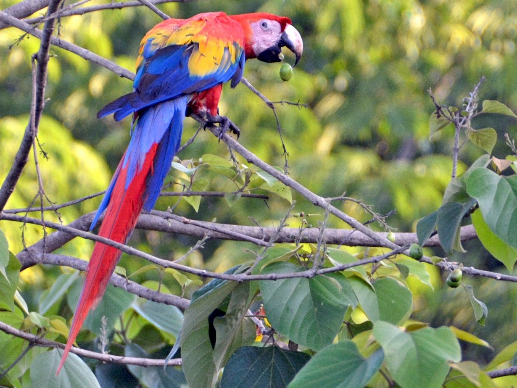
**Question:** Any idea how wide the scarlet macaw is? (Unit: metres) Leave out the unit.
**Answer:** 0.24

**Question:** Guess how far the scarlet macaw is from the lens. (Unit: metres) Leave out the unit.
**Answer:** 1.84

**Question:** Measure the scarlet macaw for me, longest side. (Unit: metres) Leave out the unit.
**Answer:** 0.81

